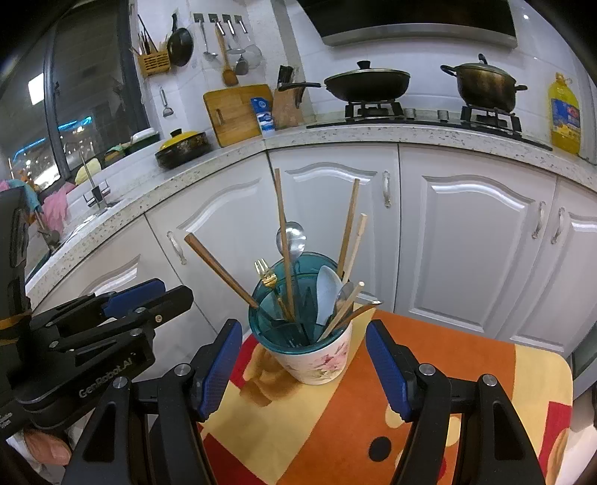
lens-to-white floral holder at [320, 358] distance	22.4 cm
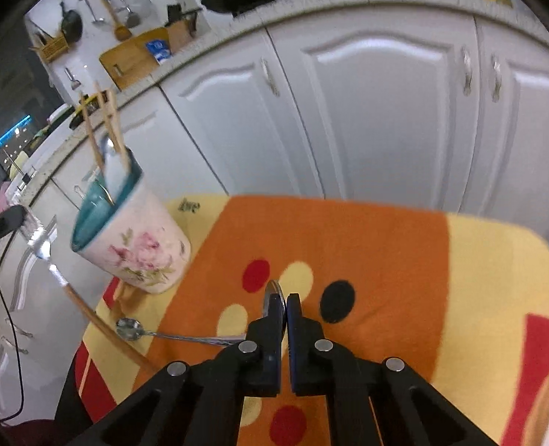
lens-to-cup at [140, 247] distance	19.4 cm
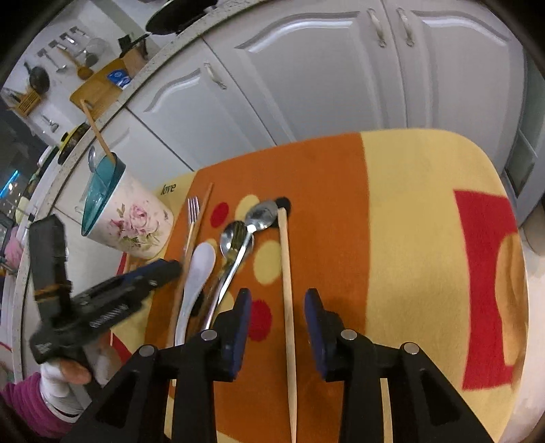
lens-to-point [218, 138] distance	69.9 cm
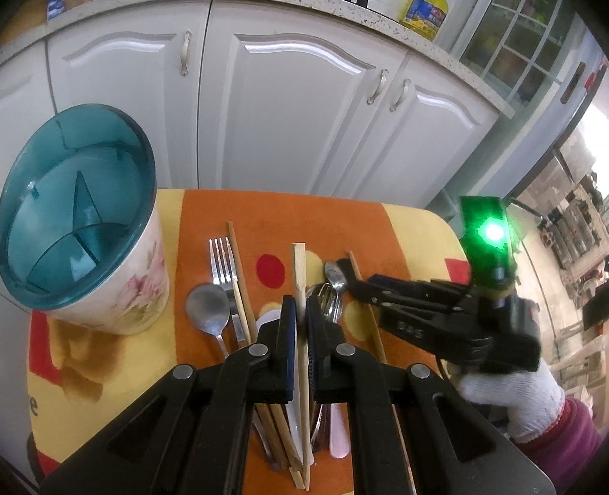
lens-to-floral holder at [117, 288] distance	9.0 cm
